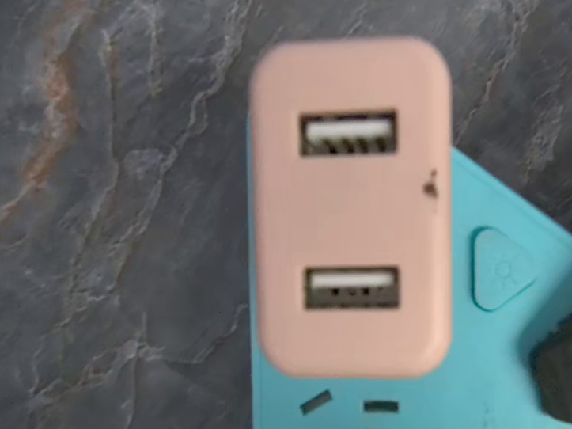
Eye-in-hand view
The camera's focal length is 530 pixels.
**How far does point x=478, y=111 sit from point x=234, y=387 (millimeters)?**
103mm

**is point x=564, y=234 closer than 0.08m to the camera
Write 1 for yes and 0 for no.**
0

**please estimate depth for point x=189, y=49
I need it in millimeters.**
160mm

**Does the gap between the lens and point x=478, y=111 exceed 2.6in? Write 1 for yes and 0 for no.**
1

